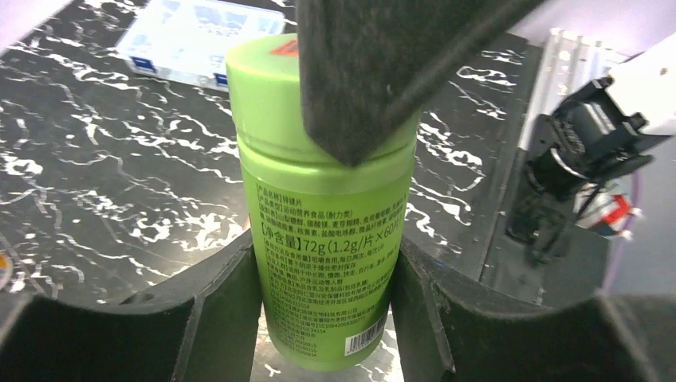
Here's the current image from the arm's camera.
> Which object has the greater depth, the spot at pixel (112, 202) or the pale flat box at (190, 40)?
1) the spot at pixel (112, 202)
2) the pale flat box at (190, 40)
2)
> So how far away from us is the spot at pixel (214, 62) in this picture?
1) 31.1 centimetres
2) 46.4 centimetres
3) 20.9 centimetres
2)
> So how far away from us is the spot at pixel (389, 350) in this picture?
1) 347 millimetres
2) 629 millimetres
1)
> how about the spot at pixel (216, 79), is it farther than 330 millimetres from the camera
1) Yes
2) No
1)
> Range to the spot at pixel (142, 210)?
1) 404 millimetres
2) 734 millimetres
1)
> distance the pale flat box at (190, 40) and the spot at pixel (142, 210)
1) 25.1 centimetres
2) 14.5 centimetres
1)
